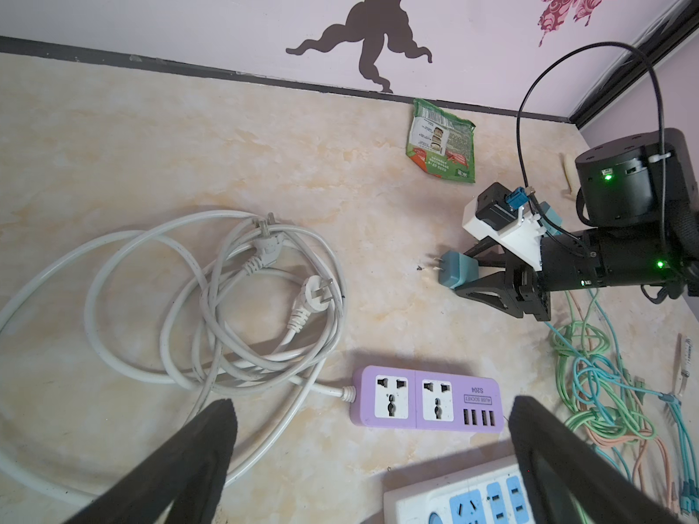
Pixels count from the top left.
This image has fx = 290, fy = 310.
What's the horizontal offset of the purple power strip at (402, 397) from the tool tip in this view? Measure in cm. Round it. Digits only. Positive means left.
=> -3
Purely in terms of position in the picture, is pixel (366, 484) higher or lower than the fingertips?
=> lower
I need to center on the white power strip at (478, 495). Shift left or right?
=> right
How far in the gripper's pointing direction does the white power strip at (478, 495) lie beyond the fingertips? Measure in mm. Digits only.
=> 83
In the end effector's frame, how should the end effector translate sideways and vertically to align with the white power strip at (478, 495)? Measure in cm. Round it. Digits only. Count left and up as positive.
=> (-10, -22)
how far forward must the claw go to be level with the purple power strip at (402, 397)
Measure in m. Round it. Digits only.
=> 0.13
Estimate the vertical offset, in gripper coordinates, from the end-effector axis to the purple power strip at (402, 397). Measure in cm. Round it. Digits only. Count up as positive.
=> -16
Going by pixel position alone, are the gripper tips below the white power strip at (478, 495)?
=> no
